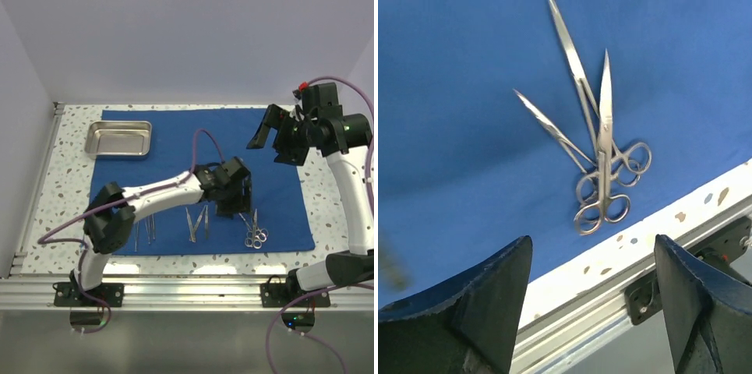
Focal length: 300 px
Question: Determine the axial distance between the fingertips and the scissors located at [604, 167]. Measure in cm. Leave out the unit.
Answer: 8.8

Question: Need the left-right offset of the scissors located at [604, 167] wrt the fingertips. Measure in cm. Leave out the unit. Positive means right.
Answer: +0.4

